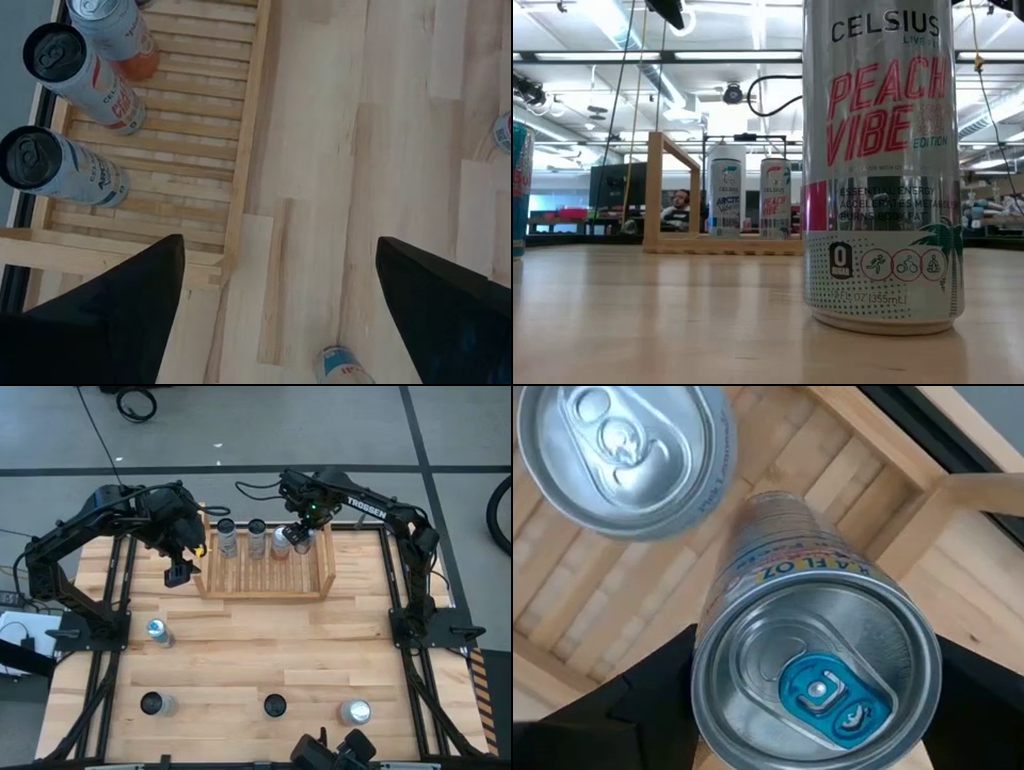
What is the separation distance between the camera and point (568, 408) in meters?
0.111

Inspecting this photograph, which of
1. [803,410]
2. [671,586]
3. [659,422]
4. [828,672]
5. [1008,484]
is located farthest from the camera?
[671,586]

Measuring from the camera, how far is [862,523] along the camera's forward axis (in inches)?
9.76

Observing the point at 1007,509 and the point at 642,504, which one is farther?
the point at 1007,509

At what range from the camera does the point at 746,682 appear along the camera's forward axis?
0.083 meters

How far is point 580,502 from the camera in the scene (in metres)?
0.120

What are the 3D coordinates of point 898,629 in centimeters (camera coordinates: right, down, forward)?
(2.6, 1.1, 8.3)

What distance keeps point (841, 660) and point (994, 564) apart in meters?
0.228

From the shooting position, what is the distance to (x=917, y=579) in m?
0.263

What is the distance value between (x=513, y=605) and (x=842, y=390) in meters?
0.233

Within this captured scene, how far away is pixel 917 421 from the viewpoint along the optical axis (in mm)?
228

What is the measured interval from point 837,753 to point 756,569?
1.70 inches

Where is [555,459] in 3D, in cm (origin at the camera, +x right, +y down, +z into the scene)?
(-6.2, -3.4, 11.6)

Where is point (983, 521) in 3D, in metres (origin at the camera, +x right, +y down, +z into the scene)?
(0.138, -0.036, 0.256)

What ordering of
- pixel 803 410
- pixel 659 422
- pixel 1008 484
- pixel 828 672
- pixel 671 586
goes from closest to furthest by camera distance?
pixel 828 672 < pixel 659 422 < pixel 1008 484 < pixel 803 410 < pixel 671 586

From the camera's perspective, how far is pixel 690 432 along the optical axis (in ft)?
0.370

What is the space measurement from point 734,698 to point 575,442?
8.5 cm

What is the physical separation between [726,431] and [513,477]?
0.180 meters

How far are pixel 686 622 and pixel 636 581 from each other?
0.040 metres

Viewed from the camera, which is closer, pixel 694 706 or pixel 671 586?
pixel 694 706

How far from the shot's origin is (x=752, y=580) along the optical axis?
0.268ft

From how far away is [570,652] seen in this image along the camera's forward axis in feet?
0.847

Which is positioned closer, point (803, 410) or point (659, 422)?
point (659, 422)
